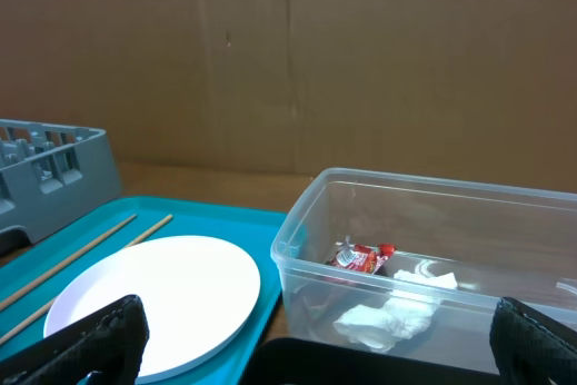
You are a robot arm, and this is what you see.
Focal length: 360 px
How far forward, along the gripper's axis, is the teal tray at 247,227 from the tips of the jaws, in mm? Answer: 340
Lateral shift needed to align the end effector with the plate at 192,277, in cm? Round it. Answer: 13 to the left
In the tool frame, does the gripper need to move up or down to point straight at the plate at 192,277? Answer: down
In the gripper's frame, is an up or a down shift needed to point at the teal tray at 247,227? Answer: down
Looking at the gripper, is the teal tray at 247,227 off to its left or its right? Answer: left
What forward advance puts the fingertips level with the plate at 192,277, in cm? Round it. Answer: 23
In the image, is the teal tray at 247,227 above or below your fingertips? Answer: above
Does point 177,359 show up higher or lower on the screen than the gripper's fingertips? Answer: lower
